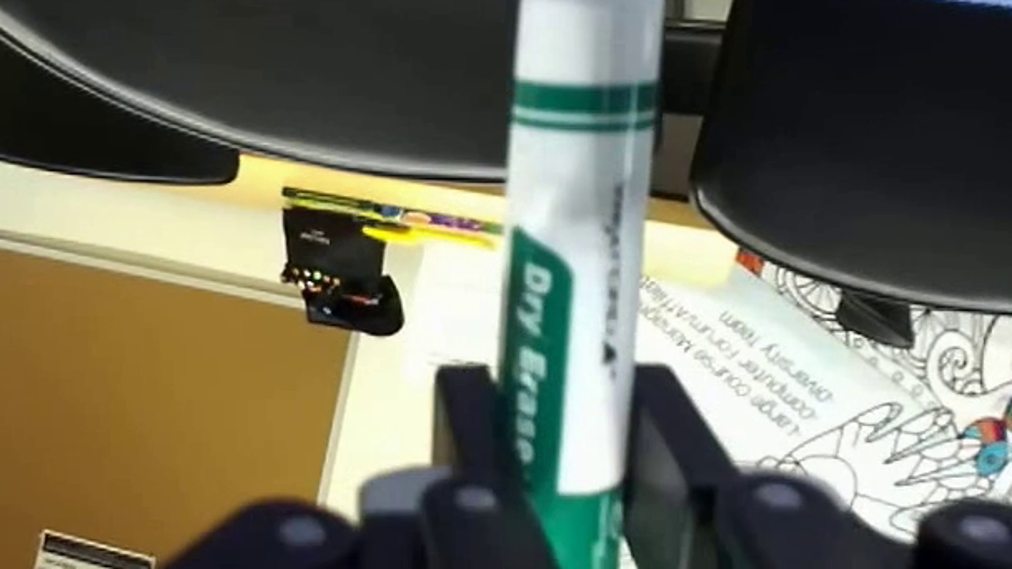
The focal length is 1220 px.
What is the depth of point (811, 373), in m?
2.411
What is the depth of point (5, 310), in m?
3.014
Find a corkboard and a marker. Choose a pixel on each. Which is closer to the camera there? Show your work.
Corkboard: pixel (79, 400), depth ≈ 294.0 cm
Marker: pixel (553, 162), depth ≈ 14.6 cm
Compare the depths: 14.6 < 294.0
Answer: marker
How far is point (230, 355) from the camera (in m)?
2.851
